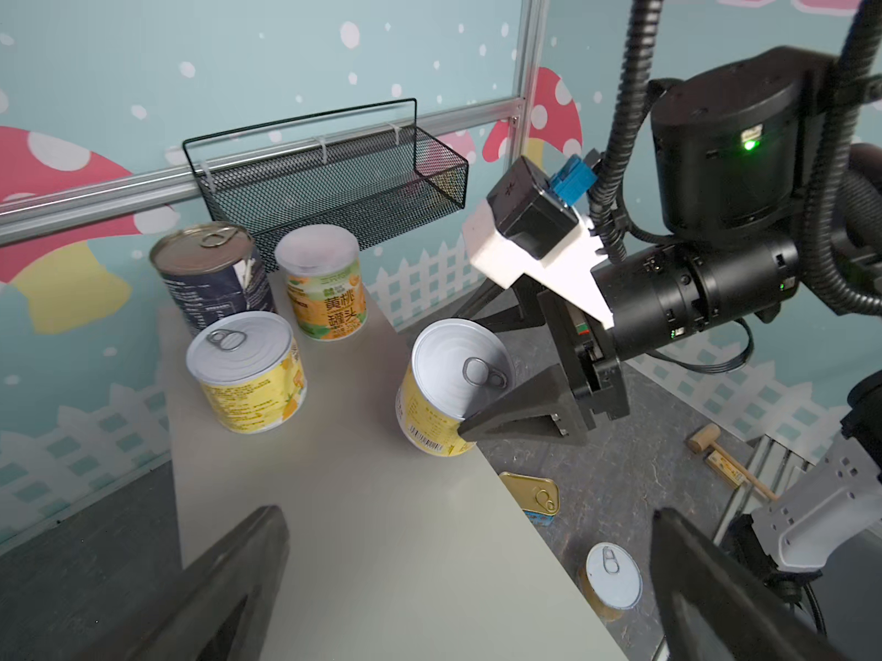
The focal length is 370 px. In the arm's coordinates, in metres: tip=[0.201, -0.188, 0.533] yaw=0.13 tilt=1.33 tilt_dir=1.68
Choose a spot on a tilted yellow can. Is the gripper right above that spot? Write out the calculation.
Tilted yellow can: at (432, 411)
Where the gripper would land: below the picture
Offset right in the picture ≈ -0.013 m
Offset up in the picture ≈ 0.107 m
Picture right, in the arm's axes = (cos(yaw), sin(yaw)) = (cos(0.13), sin(0.13)) = (0.992, 0.130)
Picture up, in the arm's axes = (-sin(yaw), cos(yaw)) = (-0.130, 0.992)
Move = offset right × picture right + offset up × picture up = -0.013 × (0.992, 0.130) + 0.107 × (-0.130, 0.992) = (-0.027, 0.104) m
Target = tip + move = (0.201, -0.188) + (-0.027, 0.104) = (0.174, -0.084) m
Length of the move = √((-0.027)² + 0.104²) = 0.107 m
Lined up (within 0.02 m)? 0.107 ≥ 0.02, so no
